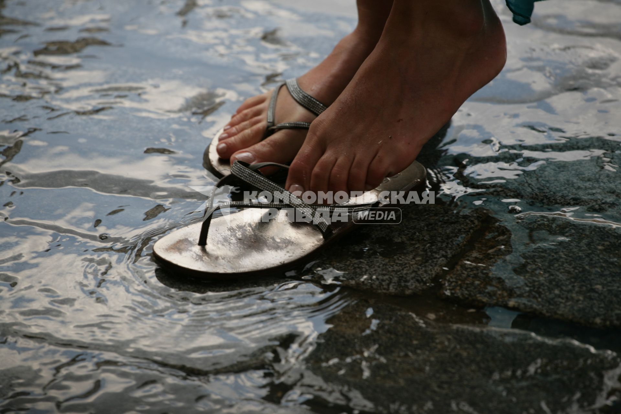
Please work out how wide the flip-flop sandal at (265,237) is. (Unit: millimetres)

About 92 millimetres

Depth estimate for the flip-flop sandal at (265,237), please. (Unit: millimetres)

About 649 millimetres

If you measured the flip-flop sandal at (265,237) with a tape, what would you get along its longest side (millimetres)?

About 230 millimetres

